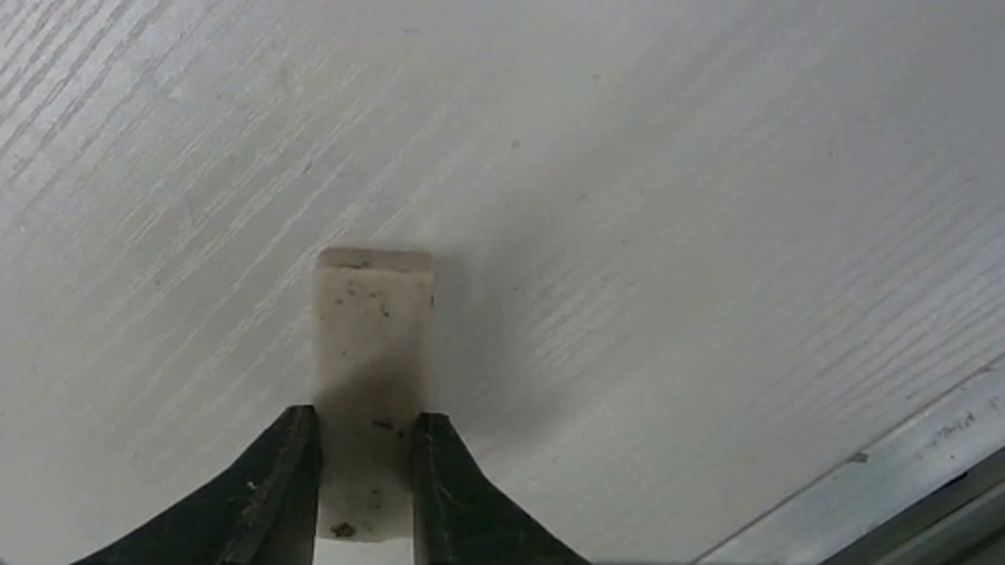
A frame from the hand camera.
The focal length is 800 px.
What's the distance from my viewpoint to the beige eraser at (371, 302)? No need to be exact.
Depth: 5 inches.
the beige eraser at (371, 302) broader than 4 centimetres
Nope
